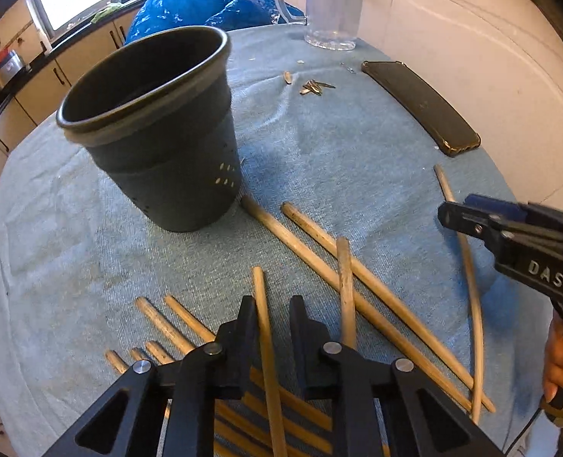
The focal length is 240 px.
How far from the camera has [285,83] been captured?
210 millimetres

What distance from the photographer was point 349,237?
0.471 ft

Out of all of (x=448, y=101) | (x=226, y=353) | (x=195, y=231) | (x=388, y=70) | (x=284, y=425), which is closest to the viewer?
(x=226, y=353)

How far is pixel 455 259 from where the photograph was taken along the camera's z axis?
0.139 metres

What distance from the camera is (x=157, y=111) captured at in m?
0.062

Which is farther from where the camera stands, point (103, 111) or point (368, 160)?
point (368, 160)

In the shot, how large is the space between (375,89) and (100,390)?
37.2 centimetres

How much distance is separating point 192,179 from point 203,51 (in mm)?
66

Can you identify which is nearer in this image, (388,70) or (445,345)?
(445,345)

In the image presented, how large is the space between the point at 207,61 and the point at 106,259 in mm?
144

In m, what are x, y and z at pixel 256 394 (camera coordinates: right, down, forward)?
(-0.013, 0.090, 0.104)

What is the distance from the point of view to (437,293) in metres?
0.129

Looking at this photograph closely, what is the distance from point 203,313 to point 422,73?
0.517 meters

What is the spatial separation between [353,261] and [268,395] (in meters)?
0.090

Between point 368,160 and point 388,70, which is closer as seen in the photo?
point 368,160

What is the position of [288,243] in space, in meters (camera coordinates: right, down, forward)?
(0.004, 0.009, 0.137)

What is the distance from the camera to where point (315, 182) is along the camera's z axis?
0.160 metres

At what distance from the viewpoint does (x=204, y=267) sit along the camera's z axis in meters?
0.133

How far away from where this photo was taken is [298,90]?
0.205 meters

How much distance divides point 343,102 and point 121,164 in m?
0.201

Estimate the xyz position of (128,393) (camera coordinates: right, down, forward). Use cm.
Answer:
(-4.6, 4.9, 4.6)

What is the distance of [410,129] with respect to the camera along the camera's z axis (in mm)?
192

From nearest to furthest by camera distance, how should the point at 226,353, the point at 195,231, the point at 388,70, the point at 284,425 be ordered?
1. the point at 226,353
2. the point at 284,425
3. the point at 195,231
4. the point at 388,70
